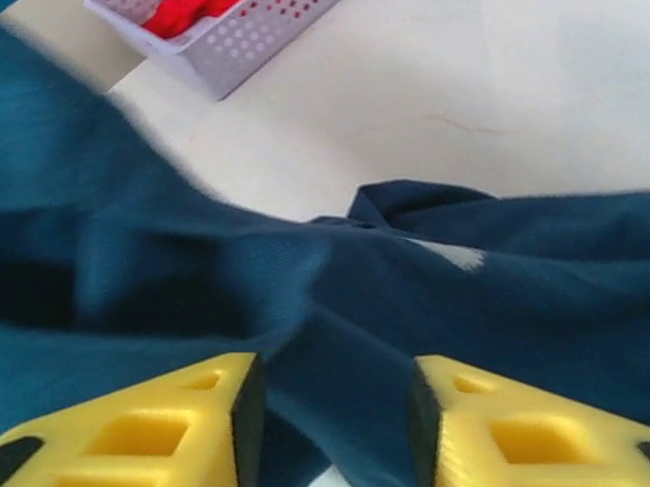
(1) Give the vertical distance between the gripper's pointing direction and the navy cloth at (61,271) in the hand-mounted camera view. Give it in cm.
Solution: Up by 0.7 centimeters
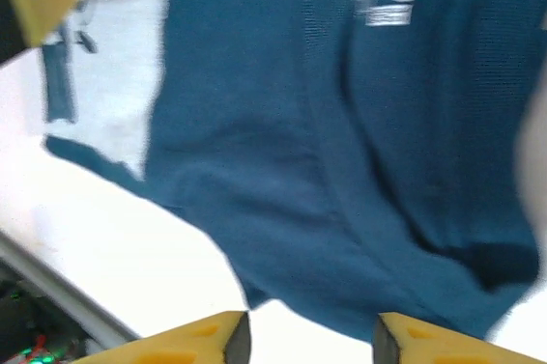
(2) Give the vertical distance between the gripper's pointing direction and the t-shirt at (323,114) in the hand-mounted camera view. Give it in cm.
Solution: Up by 3.2 centimeters
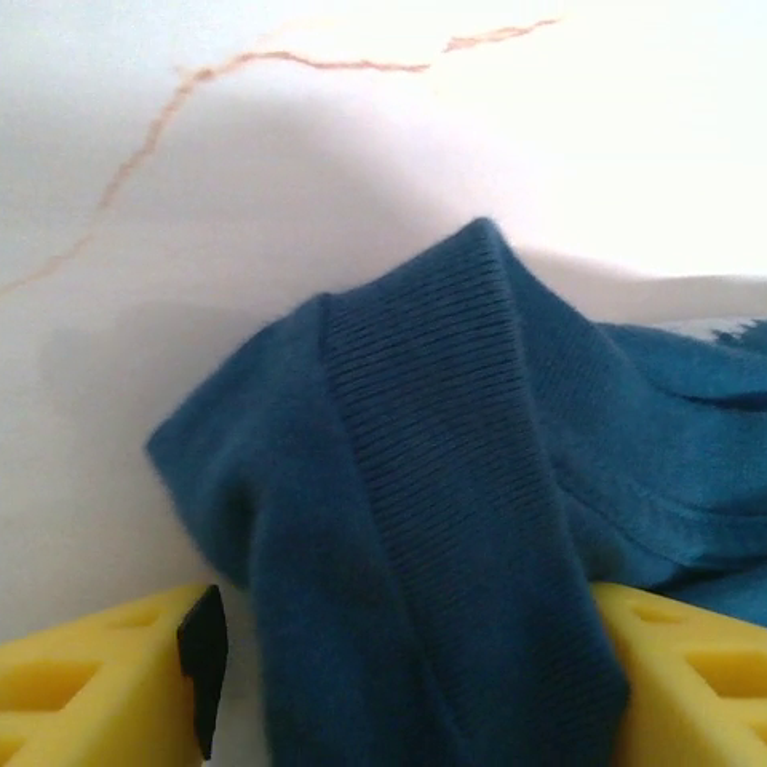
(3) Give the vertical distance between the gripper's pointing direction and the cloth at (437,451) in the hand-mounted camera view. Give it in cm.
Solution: Up by 3.3 centimeters
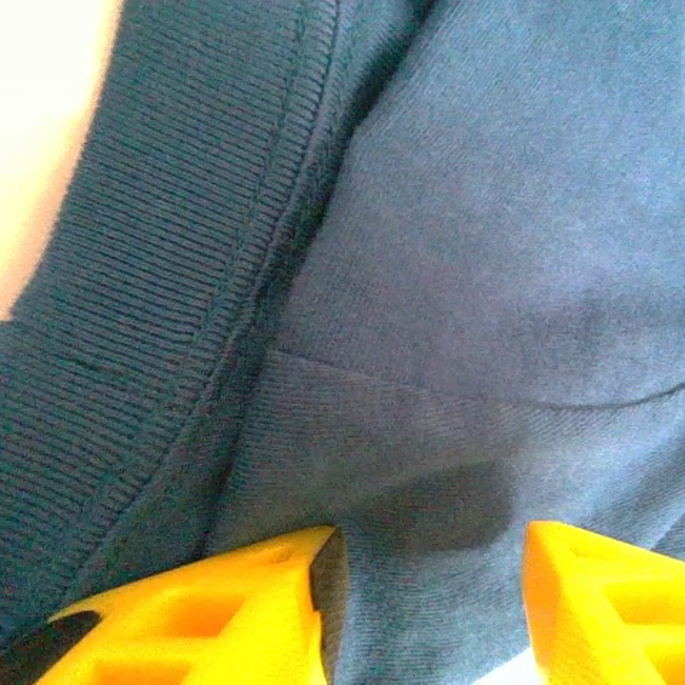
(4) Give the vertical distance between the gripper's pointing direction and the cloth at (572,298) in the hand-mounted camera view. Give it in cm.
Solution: Up by 3.3 centimeters
